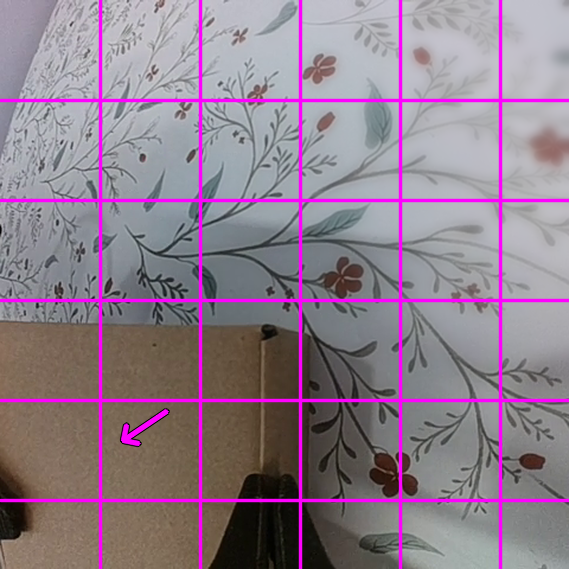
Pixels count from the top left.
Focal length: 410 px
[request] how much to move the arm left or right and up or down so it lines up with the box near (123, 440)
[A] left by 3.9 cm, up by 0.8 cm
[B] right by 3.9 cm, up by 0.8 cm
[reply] [A]
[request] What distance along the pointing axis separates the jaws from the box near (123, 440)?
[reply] 0.9 cm
